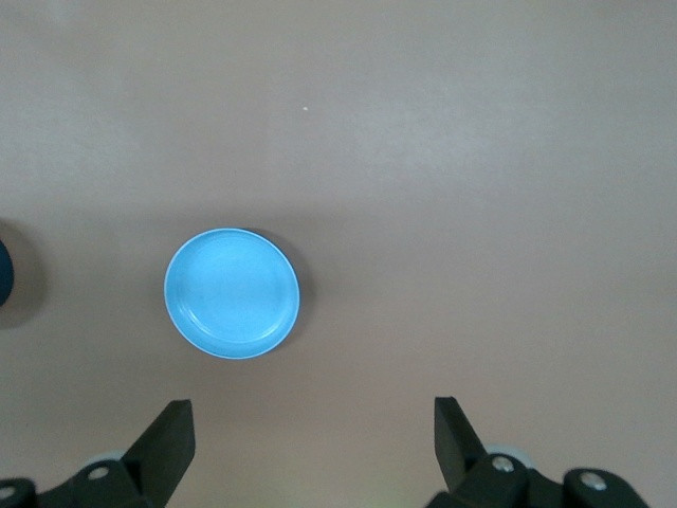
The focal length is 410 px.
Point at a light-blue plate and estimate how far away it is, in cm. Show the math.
Position in the image: (231, 285)
Edge pixels: (165, 293), (298, 293)
Apparent size = 298 - 165 = 133 px
Real size ≈ 19.6 cm
Depth = focal length · real size / apparent size = 410 · 19.6 / 133 = 60.4 cm
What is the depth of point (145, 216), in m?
0.597
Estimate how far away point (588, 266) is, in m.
0.587
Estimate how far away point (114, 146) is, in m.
0.577
